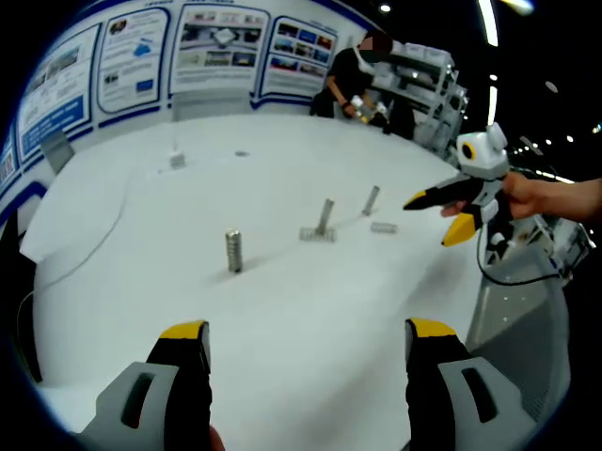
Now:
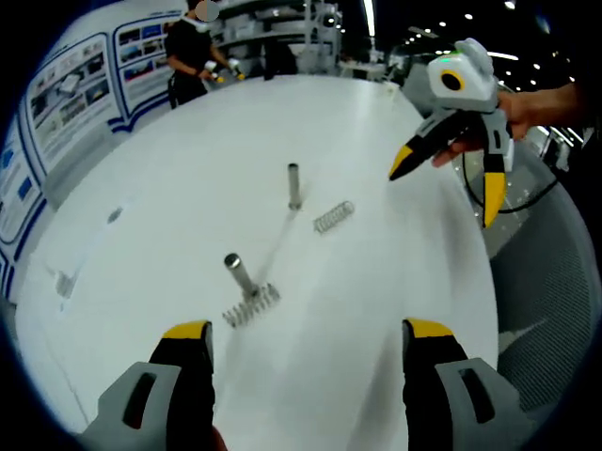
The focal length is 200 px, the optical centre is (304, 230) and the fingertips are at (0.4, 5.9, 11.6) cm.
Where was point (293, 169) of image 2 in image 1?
[375, 190]
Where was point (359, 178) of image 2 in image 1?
[411, 221]
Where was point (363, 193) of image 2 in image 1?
[408, 228]
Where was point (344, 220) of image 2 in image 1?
[389, 233]
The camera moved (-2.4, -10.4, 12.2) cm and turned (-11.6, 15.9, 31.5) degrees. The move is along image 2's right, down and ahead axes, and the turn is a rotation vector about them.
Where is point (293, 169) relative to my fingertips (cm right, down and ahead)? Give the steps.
Match in image 1: (375, 190)
Lens distortion: too large to triangulate
Depth ≈ 19.6 cm
Right of the camera = (x − centre x) × depth / focal length = (293 − 304) × 19.6 / 200 = -1.1 cm
Down from the camera = (y − centre y) × depth / focal length = (169 − 230) × 19.6 / 200 = -6.0 cm
Offset = (right, down, depth) − fingertips = (-1.1, -6.0, 19.6) − (0.4, 5.9, 11.6) = (-1.5, -11.9, 8.0) cm
Between the fingers? no
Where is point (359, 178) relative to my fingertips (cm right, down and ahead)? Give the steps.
Match in image 1: (411, 221)
Lens distortion: too large to triangulate
Depth ≈ 27.9 cm
Right of the camera ≈ 8.1 cm
Down from the camera ≈ -7.5 cm
Offset = (right, down, depth) − fingertips = (8.1, -7.5, 27.9) − (0.4, 5.9, 11.6) = (7.7, -13.4, 16.3) cm
Between the fingers? no
